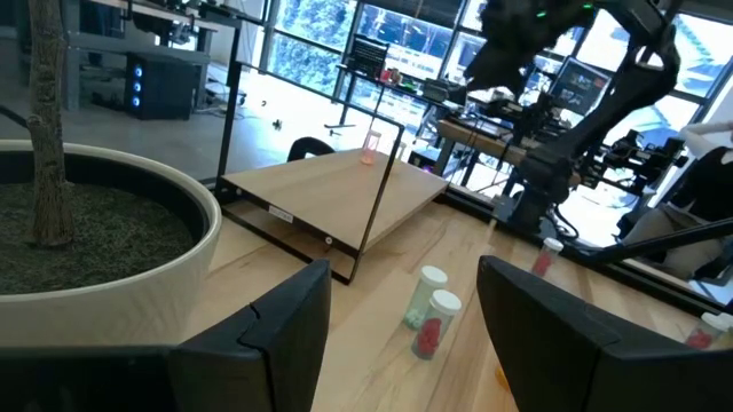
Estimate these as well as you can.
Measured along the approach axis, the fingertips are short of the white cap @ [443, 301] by 7 inches.
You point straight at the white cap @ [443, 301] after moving 2 inches to the right and 5 inches down.
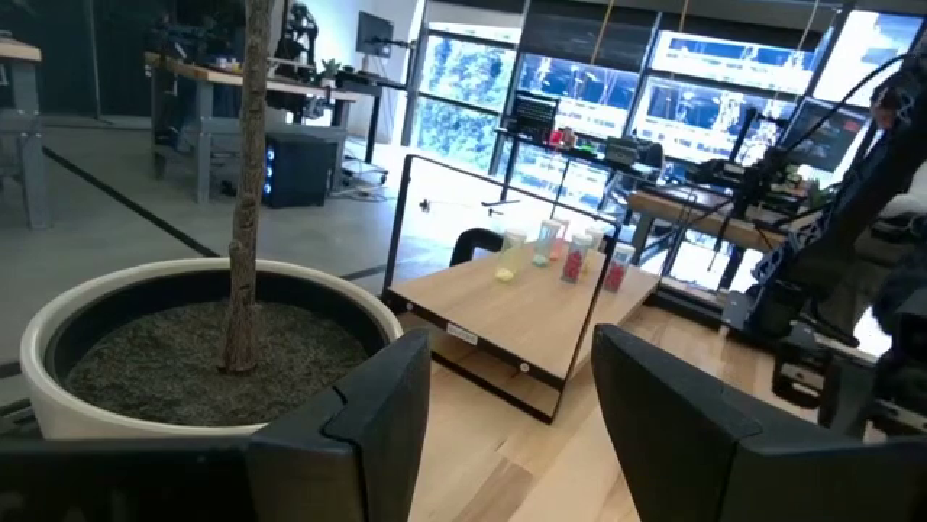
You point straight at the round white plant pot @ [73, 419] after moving 5 inches to the left and 1 inch down.
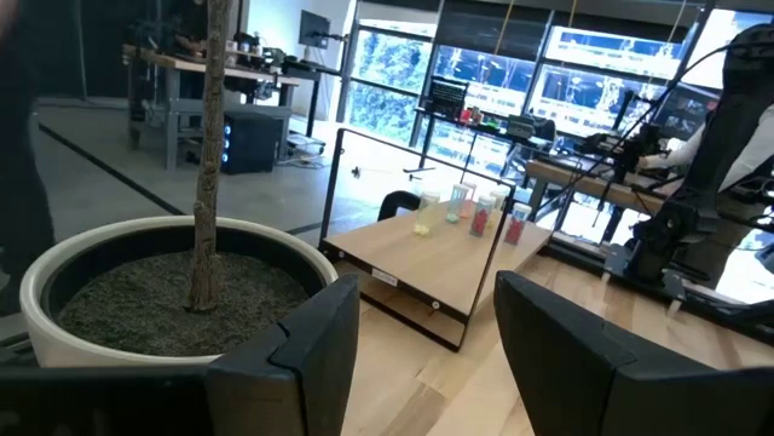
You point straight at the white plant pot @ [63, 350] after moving 5 inches to the left and 1 inch down.
